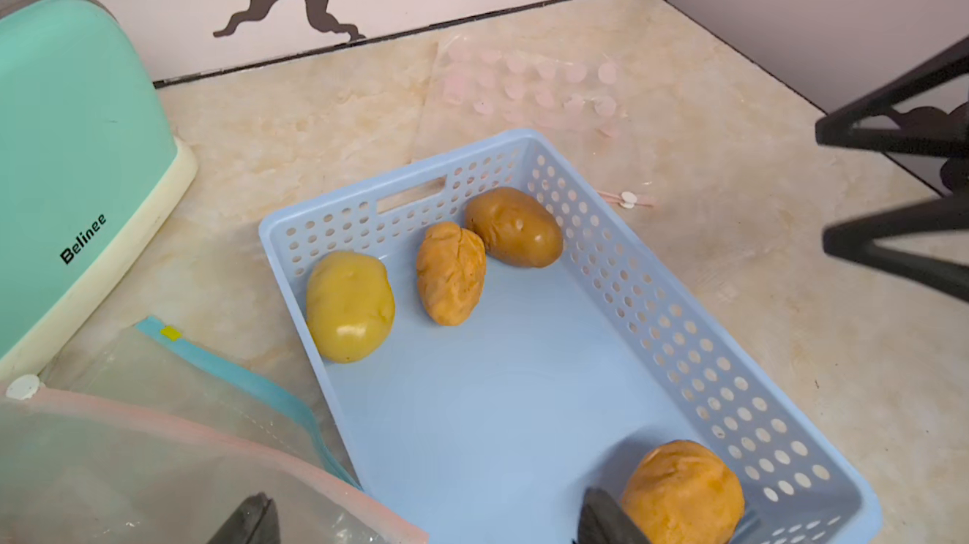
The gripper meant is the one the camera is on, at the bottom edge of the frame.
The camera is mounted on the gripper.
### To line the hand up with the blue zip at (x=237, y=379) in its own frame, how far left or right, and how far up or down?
5.2 in to the left, 6.1 in down.

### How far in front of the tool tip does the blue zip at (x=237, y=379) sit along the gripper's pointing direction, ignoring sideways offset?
8.5 in.

